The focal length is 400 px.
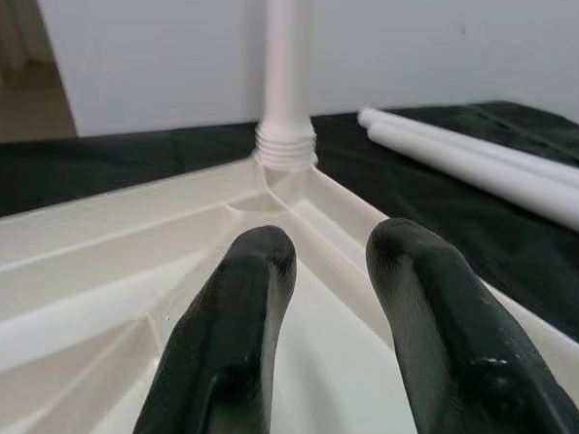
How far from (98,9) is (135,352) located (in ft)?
1.14

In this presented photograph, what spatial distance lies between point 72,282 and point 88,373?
6.4 cm

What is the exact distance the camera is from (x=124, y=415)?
155 mm

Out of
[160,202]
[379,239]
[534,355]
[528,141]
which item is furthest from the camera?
[528,141]

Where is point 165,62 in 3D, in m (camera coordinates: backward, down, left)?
(-0.424, -0.165, 0.132)

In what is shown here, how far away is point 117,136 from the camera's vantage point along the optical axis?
0.41 metres

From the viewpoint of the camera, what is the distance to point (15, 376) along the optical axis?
16.7 centimetres

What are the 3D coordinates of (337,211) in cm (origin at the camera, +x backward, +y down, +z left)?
(-29.8, -0.4, -3.6)

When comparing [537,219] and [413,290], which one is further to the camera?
[537,219]

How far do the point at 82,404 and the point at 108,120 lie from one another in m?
0.34

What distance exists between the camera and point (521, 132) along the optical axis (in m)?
0.54

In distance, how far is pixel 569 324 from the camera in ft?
0.74

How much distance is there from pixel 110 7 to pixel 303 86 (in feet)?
0.75

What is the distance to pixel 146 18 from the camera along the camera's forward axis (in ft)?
1.31

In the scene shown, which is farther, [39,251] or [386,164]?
[386,164]

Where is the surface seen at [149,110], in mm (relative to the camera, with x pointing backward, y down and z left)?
(-439, -118, 155)

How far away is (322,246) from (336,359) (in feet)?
0.32

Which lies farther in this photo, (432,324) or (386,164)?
(386,164)

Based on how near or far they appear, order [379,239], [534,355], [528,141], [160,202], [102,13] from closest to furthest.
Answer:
1. [534,355]
2. [379,239]
3. [160,202]
4. [102,13]
5. [528,141]

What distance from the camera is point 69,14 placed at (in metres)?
0.37

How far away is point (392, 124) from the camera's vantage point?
17.84 inches

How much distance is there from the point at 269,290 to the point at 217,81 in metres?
0.42

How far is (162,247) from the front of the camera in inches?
9.79
